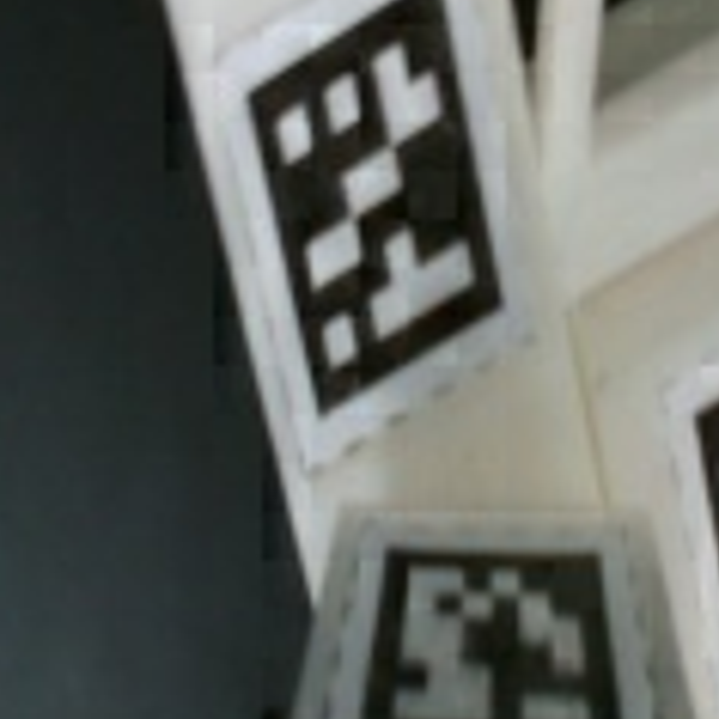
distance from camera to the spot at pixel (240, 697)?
The spot at pixel (240, 697) has a depth from the camera of 0.222 m.

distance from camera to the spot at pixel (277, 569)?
The spot at pixel (277, 569) has a depth from the camera of 0.215 m.

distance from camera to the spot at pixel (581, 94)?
The spot at pixel (581, 94) has a depth from the camera of 0.101 m.

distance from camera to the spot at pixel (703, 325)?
The spot at pixel (703, 325) has a depth from the camera of 0.098 m.

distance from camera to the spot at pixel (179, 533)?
The spot at pixel (179, 533) has a depth from the camera of 0.215 m.

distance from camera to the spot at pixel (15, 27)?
The spot at pixel (15, 27) has a depth from the camera of 0.196 m.

